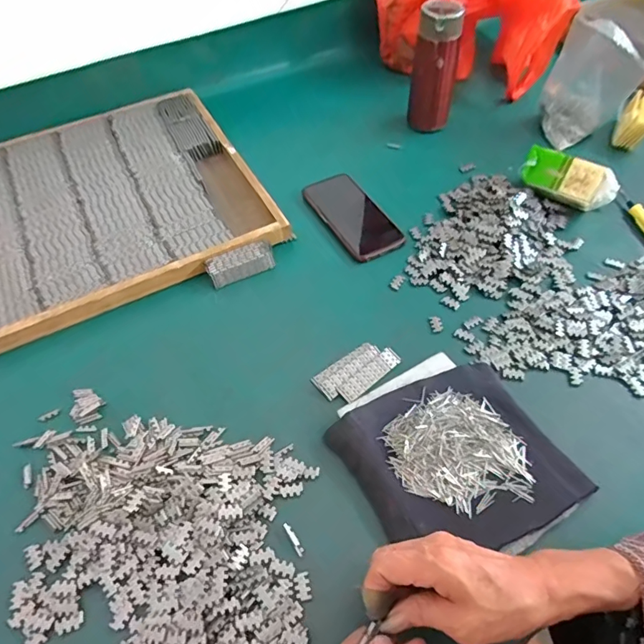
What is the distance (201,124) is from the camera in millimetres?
776

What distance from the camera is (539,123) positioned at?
0.778 meters

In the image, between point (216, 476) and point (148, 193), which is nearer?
point (216, 476)

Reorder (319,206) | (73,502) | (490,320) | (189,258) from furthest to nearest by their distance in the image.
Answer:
1. (319,206)
2. (189,258)
3. (490,320)
4. (73,502)

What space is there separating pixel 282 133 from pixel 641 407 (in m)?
0.639

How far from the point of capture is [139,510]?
0.414 meters

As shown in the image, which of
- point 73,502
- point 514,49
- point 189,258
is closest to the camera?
point 73,502

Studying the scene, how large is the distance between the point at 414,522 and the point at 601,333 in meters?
0.303

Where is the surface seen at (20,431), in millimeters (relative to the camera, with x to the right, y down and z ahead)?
(-309, 114, 488)

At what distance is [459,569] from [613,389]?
29.5 cm

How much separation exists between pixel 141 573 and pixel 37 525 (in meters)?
0.117

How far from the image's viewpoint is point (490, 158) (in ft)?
2.379

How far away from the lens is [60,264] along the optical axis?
23.69 inches

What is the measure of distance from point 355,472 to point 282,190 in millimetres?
437

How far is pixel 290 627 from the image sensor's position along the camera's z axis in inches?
14.12

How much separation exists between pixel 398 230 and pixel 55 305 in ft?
1.409

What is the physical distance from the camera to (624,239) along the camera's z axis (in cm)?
61.3

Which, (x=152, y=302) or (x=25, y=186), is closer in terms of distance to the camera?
(x=152, y=302)

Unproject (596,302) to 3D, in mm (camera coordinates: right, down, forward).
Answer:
(318, -21, 544)

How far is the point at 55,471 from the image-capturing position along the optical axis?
0.455m

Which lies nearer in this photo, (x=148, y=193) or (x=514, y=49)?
(x=148, y=193)

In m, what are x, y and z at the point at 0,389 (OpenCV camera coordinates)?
(-0.348, 0.076, 0.520)

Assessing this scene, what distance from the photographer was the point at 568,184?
62.6 cm
